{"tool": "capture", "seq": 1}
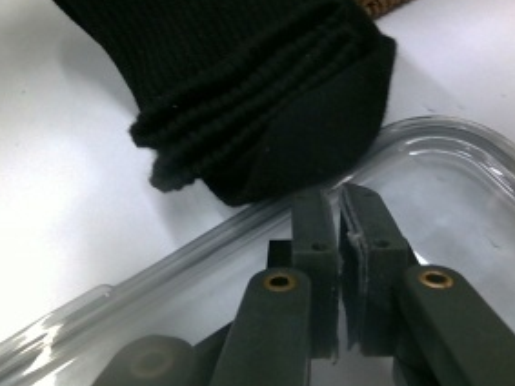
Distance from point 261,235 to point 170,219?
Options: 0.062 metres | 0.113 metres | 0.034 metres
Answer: 0.034 metres
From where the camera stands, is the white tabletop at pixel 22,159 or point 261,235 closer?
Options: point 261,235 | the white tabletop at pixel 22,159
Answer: point 261,235
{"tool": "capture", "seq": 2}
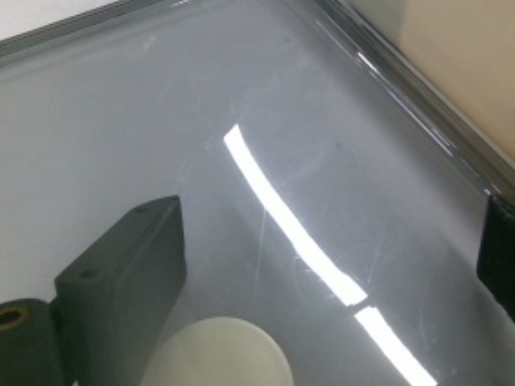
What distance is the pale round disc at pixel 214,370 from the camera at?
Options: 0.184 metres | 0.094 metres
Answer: 0.094 metres
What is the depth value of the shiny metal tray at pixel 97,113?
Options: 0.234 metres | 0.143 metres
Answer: 0.143 metres
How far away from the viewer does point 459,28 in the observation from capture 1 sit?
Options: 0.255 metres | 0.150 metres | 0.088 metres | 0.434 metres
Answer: 0.150 metres
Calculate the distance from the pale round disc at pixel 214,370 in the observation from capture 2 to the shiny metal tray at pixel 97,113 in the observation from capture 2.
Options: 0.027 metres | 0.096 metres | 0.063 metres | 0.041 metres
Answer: 0.096 metres
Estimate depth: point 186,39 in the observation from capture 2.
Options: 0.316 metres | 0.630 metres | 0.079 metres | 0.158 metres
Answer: 0.158 metres
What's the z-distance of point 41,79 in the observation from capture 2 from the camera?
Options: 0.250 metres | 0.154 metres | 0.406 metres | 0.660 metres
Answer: 0.154 metres
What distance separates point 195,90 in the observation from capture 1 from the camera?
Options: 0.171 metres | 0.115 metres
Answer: 0.115 metres
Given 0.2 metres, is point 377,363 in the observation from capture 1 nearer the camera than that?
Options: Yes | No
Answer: Yes
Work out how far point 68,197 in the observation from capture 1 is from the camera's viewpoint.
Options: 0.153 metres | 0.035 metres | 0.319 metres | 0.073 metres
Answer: 0.153 metres
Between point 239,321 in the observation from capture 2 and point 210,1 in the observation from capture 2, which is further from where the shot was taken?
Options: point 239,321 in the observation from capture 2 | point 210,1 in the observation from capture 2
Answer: point 210,1 in the observation from capture 2
